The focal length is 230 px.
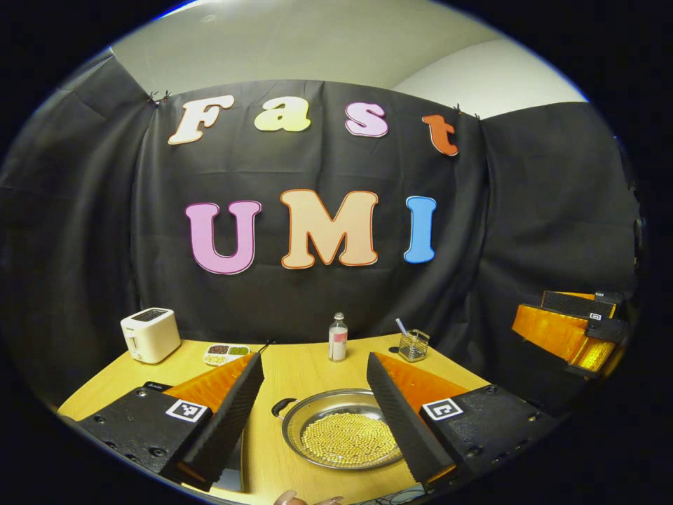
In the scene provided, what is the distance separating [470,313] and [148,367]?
132.2 centimetres

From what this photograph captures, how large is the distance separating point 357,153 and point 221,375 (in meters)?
0.861

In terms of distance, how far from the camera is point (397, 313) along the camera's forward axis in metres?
0.861

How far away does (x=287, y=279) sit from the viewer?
2.551 ft

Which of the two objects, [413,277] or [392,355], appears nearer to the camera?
[392,355]

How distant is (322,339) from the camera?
0.812 m

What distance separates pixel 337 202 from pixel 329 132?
1.089 ft

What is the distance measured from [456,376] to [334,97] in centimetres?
126.3

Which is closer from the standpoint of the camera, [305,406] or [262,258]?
[305,406]

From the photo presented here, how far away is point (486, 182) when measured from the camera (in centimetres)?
83.6

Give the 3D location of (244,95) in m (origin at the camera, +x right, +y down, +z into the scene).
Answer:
(-0.384, -0.805, 0.701)

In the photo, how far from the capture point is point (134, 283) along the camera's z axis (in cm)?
63.9

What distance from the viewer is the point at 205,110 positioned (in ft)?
2.225

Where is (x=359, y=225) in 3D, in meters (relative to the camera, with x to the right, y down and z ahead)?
(0.083, -0.107, 0.778)

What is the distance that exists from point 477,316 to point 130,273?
5.125 ft

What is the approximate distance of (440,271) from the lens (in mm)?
845

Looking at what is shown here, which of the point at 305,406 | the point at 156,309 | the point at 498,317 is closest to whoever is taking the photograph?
the point at 305,406

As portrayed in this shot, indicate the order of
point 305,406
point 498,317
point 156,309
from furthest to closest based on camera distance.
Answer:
point 498,317, point 156,309, point 305,406

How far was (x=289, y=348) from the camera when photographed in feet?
2.397

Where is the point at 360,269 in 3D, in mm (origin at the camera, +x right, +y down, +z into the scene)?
(88, 70, 806)

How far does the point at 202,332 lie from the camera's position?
733mm

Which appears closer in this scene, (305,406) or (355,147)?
(305,406)

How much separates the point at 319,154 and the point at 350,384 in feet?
2.818
